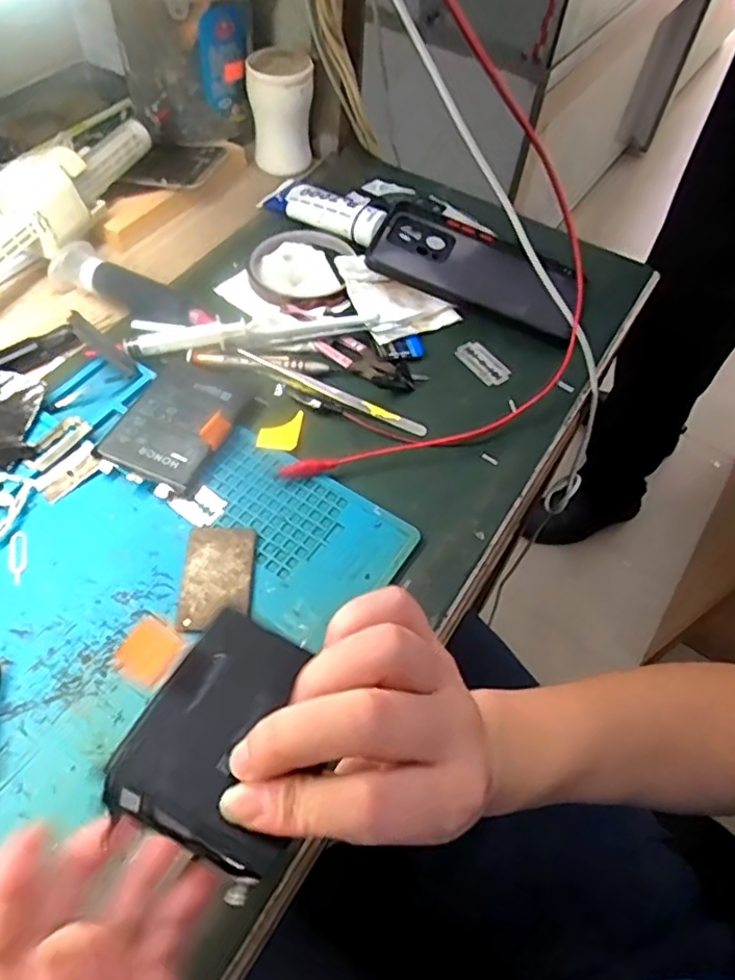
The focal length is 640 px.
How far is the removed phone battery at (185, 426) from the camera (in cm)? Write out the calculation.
Endpoints: (212, 371), (140, 476)
Real size ≈ 8.0 cm
Size in the image = √((212 − 140)² + (476 − 371)²) = 127 px
Depth = focal length × real size ÷ size in the image = 640 × 8.0 ÷ 127 = 40.3 cm
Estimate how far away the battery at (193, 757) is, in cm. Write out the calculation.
Endpoints: (285, 637), (180, 844)
Real size ≈ 8.2 cm
Size in the image = √((285 − 180)² + (844 − 637)²) = 232 px
Depth = focal length × real size ÷ size in the image = 640 × 8.2 ÷ 232 = 22.6 cm
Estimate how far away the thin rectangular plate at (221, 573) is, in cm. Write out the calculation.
Endpoints: (203, 527), (203, 631)
Real size ≈ 5.6 cm
Size in the image = 631 − 527 = 104 px
Depth = focal length × real size ÷ size in the image = 640 × 5.6 ÷ 104 = 34.5 cm
